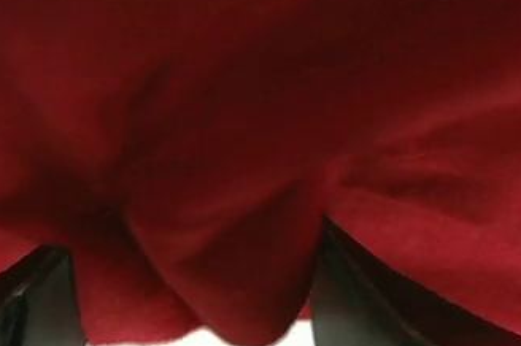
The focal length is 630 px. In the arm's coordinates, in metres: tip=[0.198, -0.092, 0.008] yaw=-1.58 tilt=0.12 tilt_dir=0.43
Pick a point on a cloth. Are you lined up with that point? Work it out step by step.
Cloth: at (165, 19)
Spot straight below the gripper: (197, 234)
Error right in the image ≈ -0.005 m
Error up in the image ≈ 0.059 m
Image right, in the arm's axes = (cos(yaw), sin(yaw)) = (cos(-1.58), sin(-1.58)) = (-0.009, -1.000)
Image up, in the arm's axes = (-sin(yaw), cos(yaw)) = (1.000, -0.009)
Move = error right × image right + error up × image up = -0.005 × (-0.009, -1.000) + 0.059 × (1.000, -0.009) = (0.059, 0.004) m
Target = tip + move = (0.198, -0.092) + (0.059, 0.004) = (0.257, -0.088) m
Distance to move = √(0.059² + 0.004²) = 0.059 m
Lined up (within 0.02 m)? 0.059 ≥ 0.02, so no
